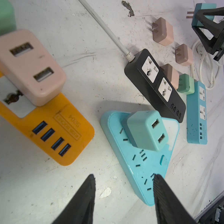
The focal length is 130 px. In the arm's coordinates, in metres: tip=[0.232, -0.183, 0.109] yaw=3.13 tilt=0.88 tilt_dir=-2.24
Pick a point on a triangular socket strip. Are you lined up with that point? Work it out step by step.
Triangular socket strip: pixel (136, 161)
Where the gripper would land if lowered straight down: (83, 162)
Gap right in the picture ≈ 0.066 m
Gap up in the picture ≈ 0.000 m
Picture right, in the arm's axes = (cos(yaw), sin(yaw)) = (cos(3.13), sin(3.13)) = (-1.000, 0.012)
Picture up, in the arm's axes = (-sin(yaw), cos(yaw)) = (-0.012, -1.000)
Move = gap right × picture right + gap up × picture up = 0.066 × (-1.000, 0.012) + 0.000 × (-0.012, -1.000) = (-0.066, 0.001) m
Goal = tip + move = (0.232, -0.183) + (-0.066, 0.001) = (0.166, -0.182) m
Length of the move = √((-0.066)² + 0.001²) = 0.066 m
Lined up (within 0.02 m)? 0.066 ≥ 0.02, so no
